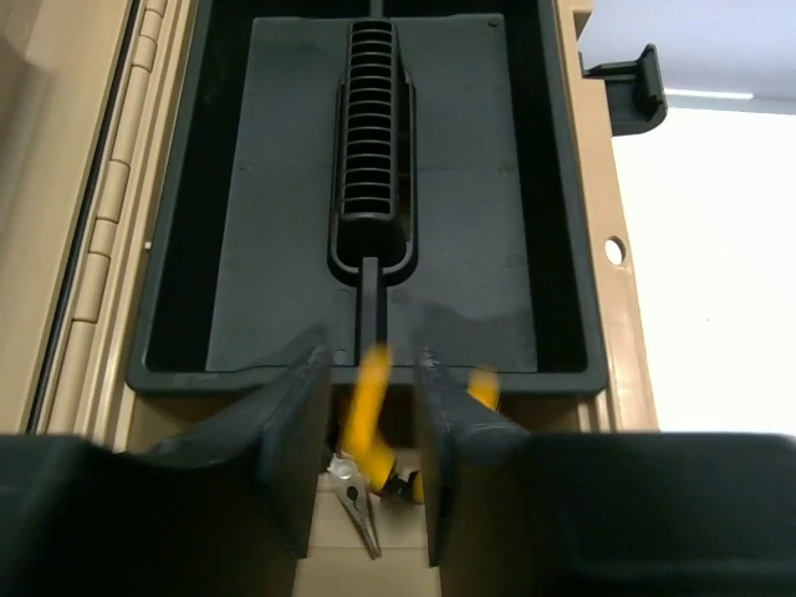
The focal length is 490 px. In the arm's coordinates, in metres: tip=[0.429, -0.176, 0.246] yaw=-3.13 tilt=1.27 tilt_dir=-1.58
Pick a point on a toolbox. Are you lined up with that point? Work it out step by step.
Toolbox: at (131, 174)
Spot straight below the gripper: (367, 391)
Gap right in the picture ≈ -0.116 m
Gap up in the picture ≈ 0.103 m
Picture right, in the arm's axes = (cos(yaw), sin(yaw)) = (cos(-3.13), sin(-3.13)) = (-1.000, -0.012)
Picture up, in the arm's axes = (-sin(yaw), cos(yaw)) = (0.012, -1.000)
Move = gap right × picture right + gap up × picture up = -0.116 × (-1.000, -0.012) + 0.103 × (0.012, -1.000) = (0.117, -0.102) m
Target = tip + move = (0.429, -0.176) + (0.117, -0.102) = (0.546, -0.278) m
Length of the move = √(0.117² + (-0.102)²) = 0.155 m
Lined up (within 0.02 m)? 0.155 ≥ 0.02, so no
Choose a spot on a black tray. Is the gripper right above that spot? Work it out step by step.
Black tray: at (499, 286)
Spot straight below the gripper: (367, 391)
Gap right in the picture ≈ 0.070 m
Gap up in the picture ≈ 0.065 m
Picture right, in the arm's axes = (cos(yaw), sin(yaw)) = (cos(-3.13), sin(-3.13)) = (-1.000, -0.012)
Picture up, in the arm's axes = (-sin(yaw), cos(yaw)) = (0.012, -1.000)
Move = gap right × picture right + gap up × picture up = 0.070 × (-1.000, -0.012) + 0.065 × (0.012, -1.000) = (-0.069, -0.066) m
Target = tip + move = (0.429, -0.176) + (-0.069, -0.066) = (0.360, -0.242) m
Length of the move = √((-0.069)² + (-0.066)²) = 0.095 m
Lined up (within 0.02 m)? 0.095 ≥ 0.02, so no
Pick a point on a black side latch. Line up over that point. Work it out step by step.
Black side latch: at (634, 86)
Spot straight below the gripper: (367, 391)
Gap right in the picture ≈ 0.163 m
Gap up in the picture ≈ 0.198 m
Picture right, in the arm's axes = (cos(yaw), sin(yaw)) = (cos(-3.13), sin(-3.13)) = (-1.000, -0.012)
Picture up, in the arm's axes = (-sin(yaw), cos(yaw)) = (0.012, -1.000)
Move = gap right × picture right + gap up × picture up = 0.163 × (-1.000, -0.012) + 0.198 × (0.012, -1.000) = (-0.161, -0.200) m
Target = tip + move = (0.429, -0.176) + (-0.161, -0.200) = (0.268, -0.376) m
Length of the move = √((-0.161)² + (-0.200)²) = 0.257 m
Already lined up (within 0.02 m)? 0.257 ≥ 0.02, so no
